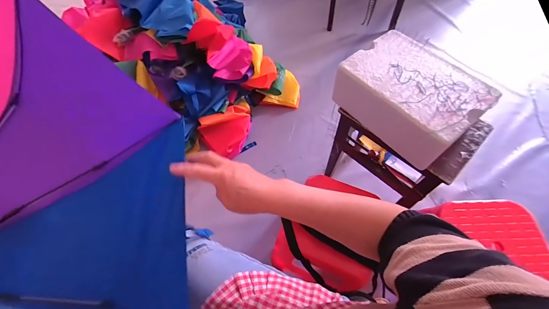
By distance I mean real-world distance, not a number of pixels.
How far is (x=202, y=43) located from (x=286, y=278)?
94.7cm

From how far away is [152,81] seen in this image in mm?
1061

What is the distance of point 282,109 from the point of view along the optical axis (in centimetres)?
121.2

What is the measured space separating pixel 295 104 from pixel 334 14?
586mm

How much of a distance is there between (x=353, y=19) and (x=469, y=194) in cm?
97.0

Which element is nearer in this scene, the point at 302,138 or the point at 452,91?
the point at 452,91

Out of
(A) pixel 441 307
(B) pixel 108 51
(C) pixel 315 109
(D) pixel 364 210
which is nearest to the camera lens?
(A) pixel 441 307

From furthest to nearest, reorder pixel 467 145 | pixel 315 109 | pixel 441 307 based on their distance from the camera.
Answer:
1. pixel 315 109
2. pixel 467 145
3. pixel 441 307

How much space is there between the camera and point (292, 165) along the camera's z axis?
1.09m

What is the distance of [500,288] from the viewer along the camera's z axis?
19.6 centimetres

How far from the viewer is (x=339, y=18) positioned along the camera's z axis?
4.502 feet

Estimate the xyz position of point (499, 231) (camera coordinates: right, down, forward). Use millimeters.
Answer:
(583, 200, 679)

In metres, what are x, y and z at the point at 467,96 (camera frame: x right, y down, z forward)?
(0.388, -0.116, 0.529)

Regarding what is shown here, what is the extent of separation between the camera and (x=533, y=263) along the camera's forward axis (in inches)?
25.51

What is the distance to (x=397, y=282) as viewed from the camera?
275 mm

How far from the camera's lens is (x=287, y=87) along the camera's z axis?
1.19 meters

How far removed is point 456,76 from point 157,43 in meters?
0.99

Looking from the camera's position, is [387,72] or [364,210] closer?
[364,210]

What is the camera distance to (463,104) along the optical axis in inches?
20.90

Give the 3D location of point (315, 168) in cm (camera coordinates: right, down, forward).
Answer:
(16.6, 5.5, 107.0)

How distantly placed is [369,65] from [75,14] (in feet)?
5.04

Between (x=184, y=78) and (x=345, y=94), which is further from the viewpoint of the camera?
(x=184, y=78)

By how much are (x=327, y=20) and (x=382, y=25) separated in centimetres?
29.3
